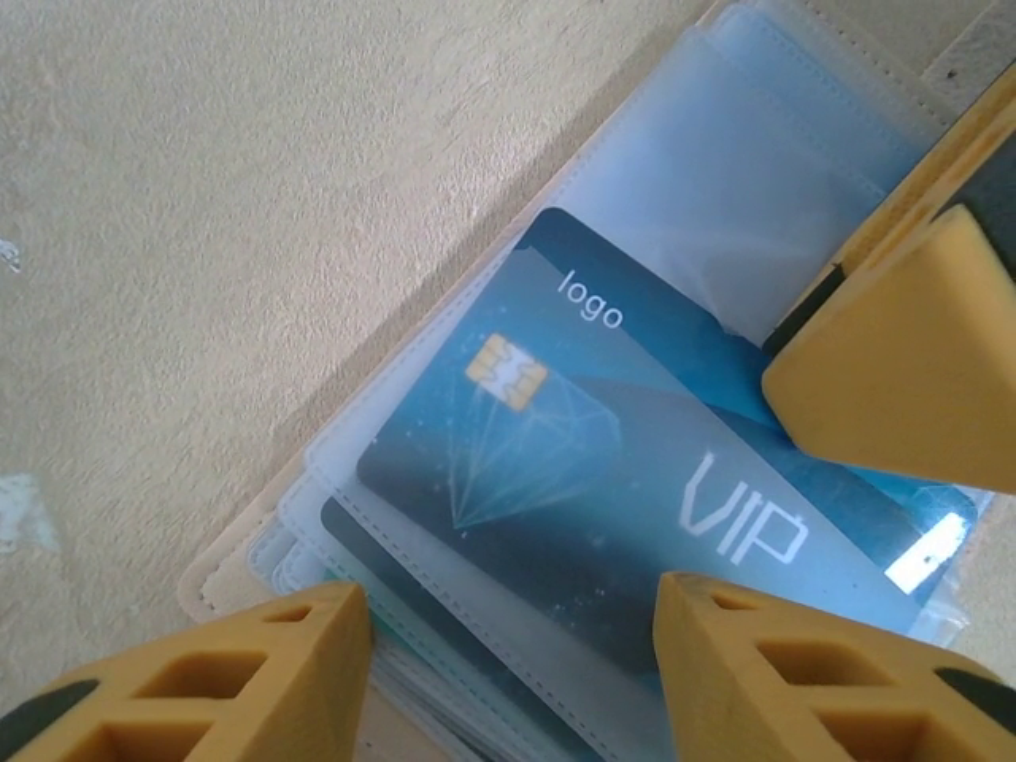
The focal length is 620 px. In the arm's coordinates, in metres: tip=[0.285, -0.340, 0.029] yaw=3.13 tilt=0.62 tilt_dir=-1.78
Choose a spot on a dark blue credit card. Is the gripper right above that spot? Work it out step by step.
Dark blue credit card: pixel (604, 461)
Where the gripper would land: (505, 601)
Error right in the image ~ 0.015 m
Error up in the image ~ 0.022 m
Image right, in the arm's axes = (cos(yaw), sin(yaw)) = (cos(3.13), sin(3.13)) = (-1.000, 0.012)
Image up, in the arm's axes = (-sin(yaw), cos(yaw)) = (-0.012, -1.000)
Move = error right * image right + error up * image up = 0.015 * (-1.000, 0.012) + 0.022 * (-0.012, -1.000) = (-0.015, -0.022) m
Goal = tip + move = (0.285, -0.340) + (-0.015, -0.022) = (0.270, -0.362) m
Length of the move = sqrt((-0.015)**2 + (-0.022)**2) = 0.027 m
Lined up (within 0.02 m)? 0.027 >= 0.02, so no
